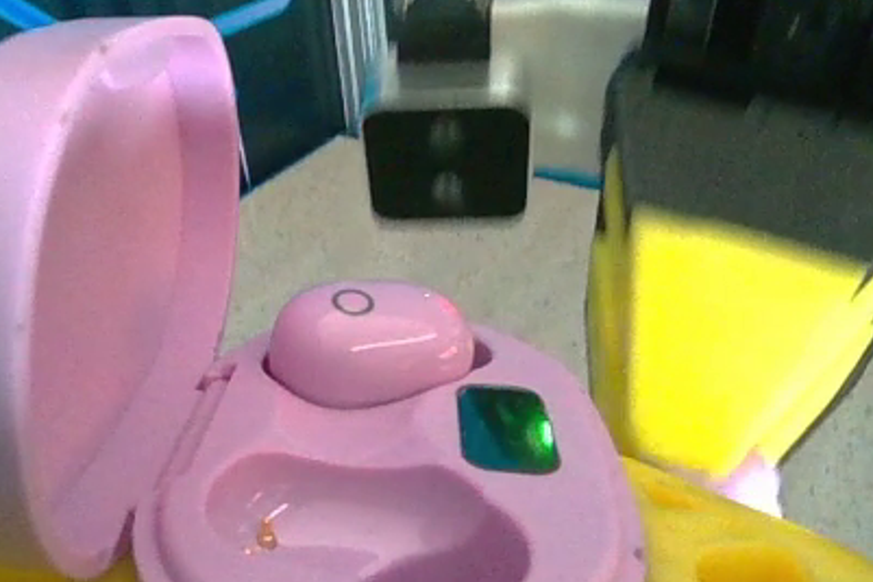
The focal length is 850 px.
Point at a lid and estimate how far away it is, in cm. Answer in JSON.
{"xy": [62, 275], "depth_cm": 6.5}
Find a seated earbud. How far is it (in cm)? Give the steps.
Pixel: (358, 345)
Endpoints: (271, 345), (473, 345)
Size in the image = 473 - 271 = 202 px
Physical size ≈ 2.0 cm
Depth = focal length * physical size / size in the image = 850 * 2.0 / 202 = 8.4 cm
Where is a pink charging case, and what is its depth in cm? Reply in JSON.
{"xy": [338, 570], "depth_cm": 6.0}
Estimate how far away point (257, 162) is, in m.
0.82
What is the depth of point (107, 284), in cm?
7.4
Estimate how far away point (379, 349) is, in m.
0.08
